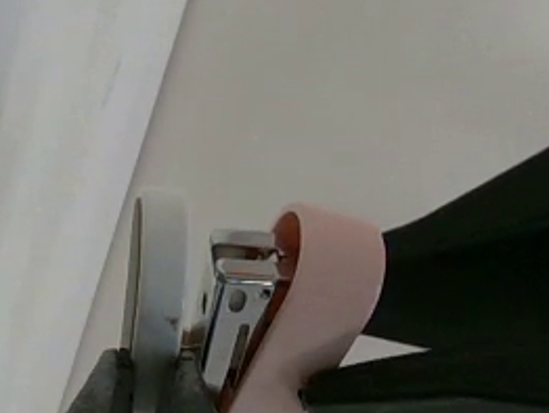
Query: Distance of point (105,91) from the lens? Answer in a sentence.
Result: Relative to the camera, point (105,91) sits at a depth of 0.372 metres.
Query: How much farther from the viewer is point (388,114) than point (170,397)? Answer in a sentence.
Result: Point (388,114) is more remote from the camera than point (170,397) by 0.586 metres.
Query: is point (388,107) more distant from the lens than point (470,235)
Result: yes
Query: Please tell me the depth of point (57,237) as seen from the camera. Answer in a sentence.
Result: The estimated depth of point (57,237) from the camera is 0.374 metres.
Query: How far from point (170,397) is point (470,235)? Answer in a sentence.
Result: The vector from point (470,235) to point (170,397) has a length of 0.074 metres.
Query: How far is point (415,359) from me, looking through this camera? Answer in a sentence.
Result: Along the camera's viewing axis, point (415,359) is 0.147 metres out.
